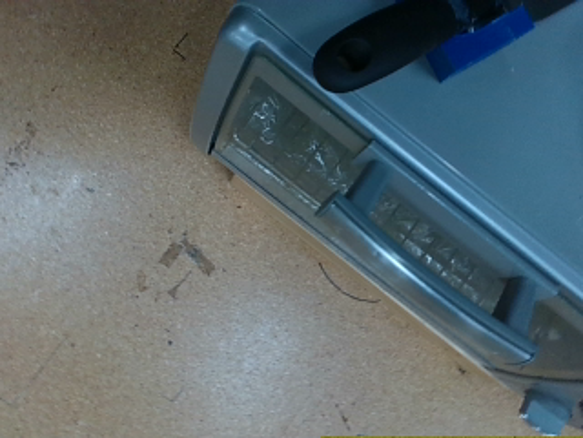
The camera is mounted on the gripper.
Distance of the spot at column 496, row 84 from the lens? 29.8 cm
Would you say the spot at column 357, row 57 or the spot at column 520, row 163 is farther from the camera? the spot at column 520, row 163
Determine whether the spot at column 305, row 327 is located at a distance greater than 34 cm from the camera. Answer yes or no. yes
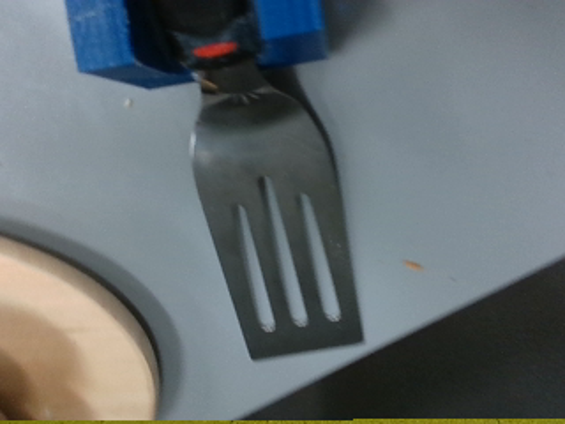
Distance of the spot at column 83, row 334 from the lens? 17.3 cm
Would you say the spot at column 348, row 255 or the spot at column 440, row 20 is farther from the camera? the spot at column 348, row 255
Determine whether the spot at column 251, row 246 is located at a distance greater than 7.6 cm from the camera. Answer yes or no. yes
